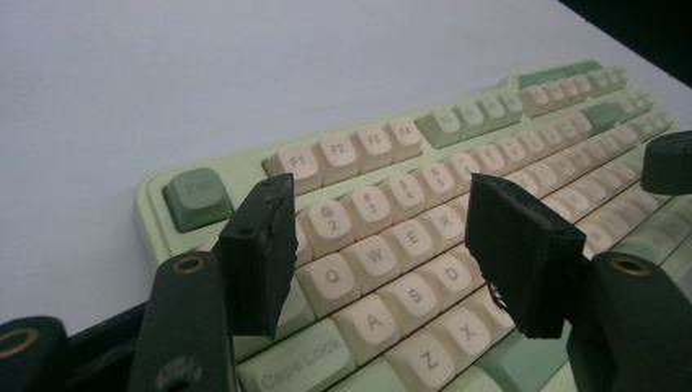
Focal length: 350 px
The camera sees the surface at [511, 280] at a depth of 7.9cm.
The camera sees the surface at [363, 116] at a depth of 22.3cm.
The camera sees the surface at [327, 208] at a depth of 12.8cm.
The camera sees the surface at [301, 118] at a depth of 20.8cm.
The camera sees the surface at [402, 343] at a depth of 11.3cm.
The camera sees the surface at [606, 226] at a depth of 17.0cm.
